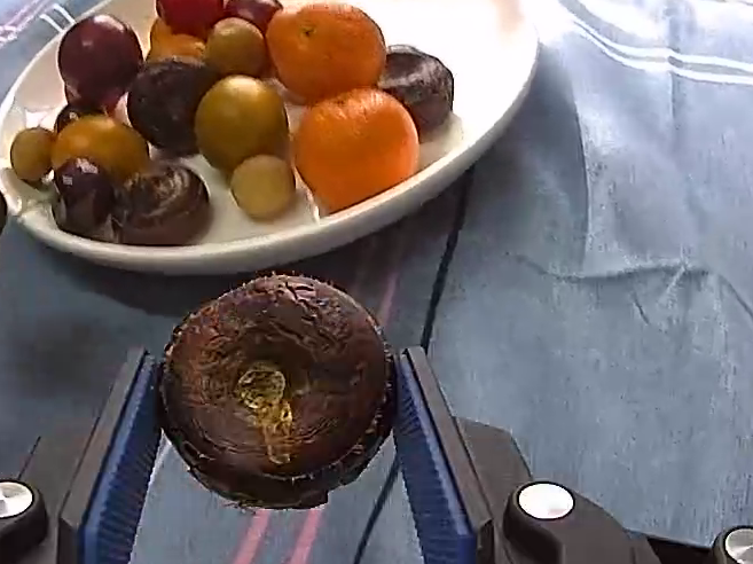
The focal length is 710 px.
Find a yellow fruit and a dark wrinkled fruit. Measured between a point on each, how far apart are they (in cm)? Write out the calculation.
Yellow fruit: at (238, 119), depth ≈ 27.5 cm
Dark wrinkled fruit: at (276, 404), depth ≈ 11.0 cm
Gap across the image ≈ 6.3 cm
Depth gap = 27.5 − 11.0 = 16.5 cm
Total distance = √(gap across the image² + depth gap²) = √(6.3² + 16.5²) = 17.7 cm
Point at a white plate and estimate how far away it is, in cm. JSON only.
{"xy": [442, 6], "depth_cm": 34.9}
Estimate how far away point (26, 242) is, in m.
0.301
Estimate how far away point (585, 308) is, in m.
0.207
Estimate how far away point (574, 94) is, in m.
0.272
